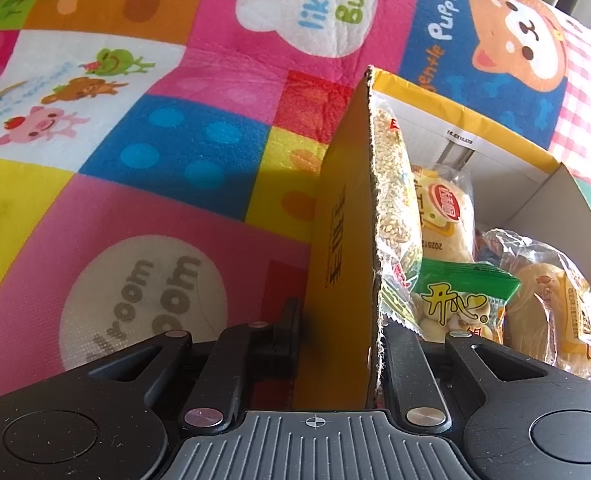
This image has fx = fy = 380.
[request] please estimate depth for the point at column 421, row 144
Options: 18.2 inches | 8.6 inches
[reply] 8.6 inches
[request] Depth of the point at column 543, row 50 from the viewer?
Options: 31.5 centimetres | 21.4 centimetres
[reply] 31.5 centimetres
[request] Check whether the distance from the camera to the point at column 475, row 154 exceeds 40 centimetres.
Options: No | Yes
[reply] No
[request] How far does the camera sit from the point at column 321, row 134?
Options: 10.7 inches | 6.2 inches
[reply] 10.7 inches
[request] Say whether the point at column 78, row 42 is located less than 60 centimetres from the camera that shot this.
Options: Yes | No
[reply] Yes
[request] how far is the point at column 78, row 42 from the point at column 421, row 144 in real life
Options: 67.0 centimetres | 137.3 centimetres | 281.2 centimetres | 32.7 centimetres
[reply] 32.7 centimetres
